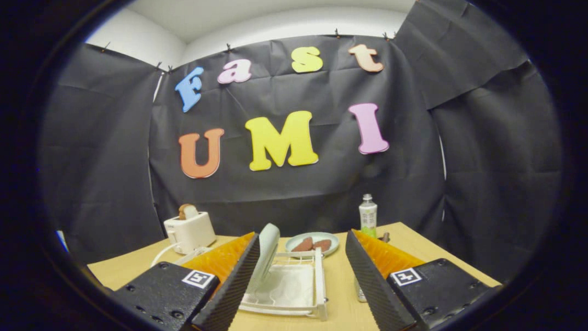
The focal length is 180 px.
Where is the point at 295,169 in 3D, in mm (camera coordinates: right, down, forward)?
(8, 22, 865)

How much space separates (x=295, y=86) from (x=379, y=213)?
2.984 feet

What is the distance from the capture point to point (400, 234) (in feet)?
1.784

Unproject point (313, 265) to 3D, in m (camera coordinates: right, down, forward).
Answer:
(0.050, 0.327, 0.423)

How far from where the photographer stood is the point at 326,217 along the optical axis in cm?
82.5

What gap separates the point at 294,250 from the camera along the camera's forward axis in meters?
0.563

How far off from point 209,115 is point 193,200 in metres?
0.560

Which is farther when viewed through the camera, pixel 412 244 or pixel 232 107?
pixel 232 107

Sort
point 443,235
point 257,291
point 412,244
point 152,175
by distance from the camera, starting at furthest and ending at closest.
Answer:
point 152,175, point 443,235, point 412,244, point 257,291

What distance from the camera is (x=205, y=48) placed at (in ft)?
3.683

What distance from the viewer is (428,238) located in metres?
0.739

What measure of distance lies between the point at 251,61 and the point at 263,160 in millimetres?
741

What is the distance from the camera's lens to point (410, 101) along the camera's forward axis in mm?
830

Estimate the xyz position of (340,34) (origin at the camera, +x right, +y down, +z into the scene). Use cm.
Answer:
(32.6, -112.2, 92.4)

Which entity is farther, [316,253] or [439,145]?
[439,145]

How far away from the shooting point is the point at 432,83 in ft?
2.282

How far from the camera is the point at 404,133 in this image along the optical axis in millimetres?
834

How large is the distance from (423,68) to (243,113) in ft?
3.838

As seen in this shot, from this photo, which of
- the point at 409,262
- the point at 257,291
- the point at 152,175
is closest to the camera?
the point at 409,262

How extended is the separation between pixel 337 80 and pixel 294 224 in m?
0.933

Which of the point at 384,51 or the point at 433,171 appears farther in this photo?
the point at 384,51

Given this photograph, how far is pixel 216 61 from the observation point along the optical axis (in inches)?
36.20

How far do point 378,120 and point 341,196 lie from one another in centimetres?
51.1
